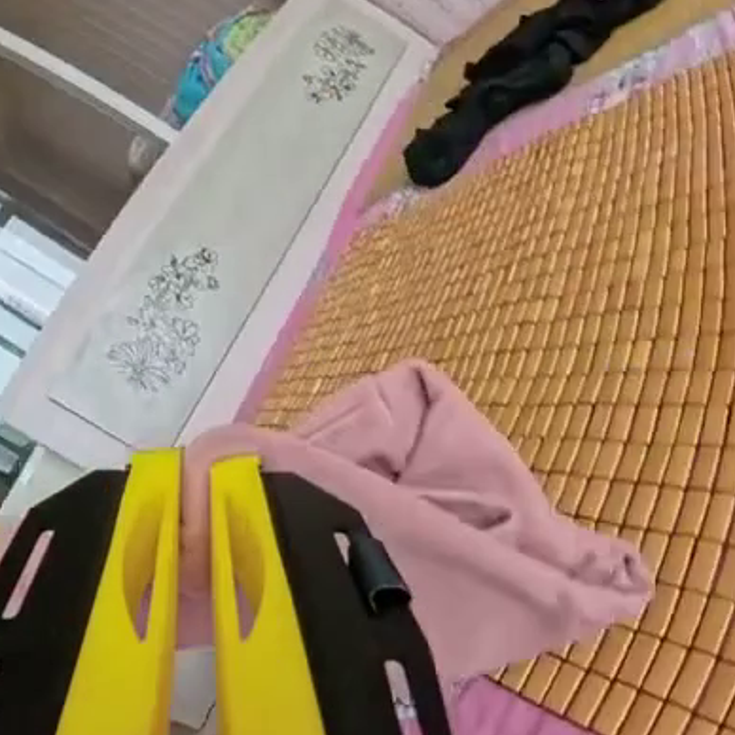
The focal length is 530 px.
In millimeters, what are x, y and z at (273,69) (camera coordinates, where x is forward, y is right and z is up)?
(1498, -222, 911)

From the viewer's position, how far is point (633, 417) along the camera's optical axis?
1.579ft

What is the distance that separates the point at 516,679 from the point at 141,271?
1.187m

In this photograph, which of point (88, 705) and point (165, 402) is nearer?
point (88, 705)

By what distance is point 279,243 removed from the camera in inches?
56.11

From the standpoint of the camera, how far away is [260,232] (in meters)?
1.402

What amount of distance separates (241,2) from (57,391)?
160.8 centimetres

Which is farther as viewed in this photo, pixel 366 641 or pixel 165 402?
pixel 165 402

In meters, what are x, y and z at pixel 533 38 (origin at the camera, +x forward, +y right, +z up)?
(0.972, 0.370, 0.640)

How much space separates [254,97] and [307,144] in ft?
0.684

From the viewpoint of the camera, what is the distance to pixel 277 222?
1.429 meters

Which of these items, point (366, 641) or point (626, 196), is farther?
point (626, 196)

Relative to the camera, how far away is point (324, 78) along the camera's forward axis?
1563 millimetres

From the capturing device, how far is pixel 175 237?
4.232ft

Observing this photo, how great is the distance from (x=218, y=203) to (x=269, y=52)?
0.574 m

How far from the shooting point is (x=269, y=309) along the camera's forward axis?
1395mm

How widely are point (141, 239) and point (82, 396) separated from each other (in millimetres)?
431

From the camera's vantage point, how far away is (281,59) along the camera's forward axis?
1.515 metres

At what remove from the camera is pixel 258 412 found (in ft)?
3.938

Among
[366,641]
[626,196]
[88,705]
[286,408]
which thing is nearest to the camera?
[88,705]

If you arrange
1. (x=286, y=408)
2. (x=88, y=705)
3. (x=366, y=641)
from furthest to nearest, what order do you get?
(x=286, y=408) > (x=366, y=641) > (x=88, y=705)

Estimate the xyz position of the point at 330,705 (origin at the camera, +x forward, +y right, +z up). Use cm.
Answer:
(6.2, -0.2, -4.4)

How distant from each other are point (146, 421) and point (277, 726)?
4.157 feet
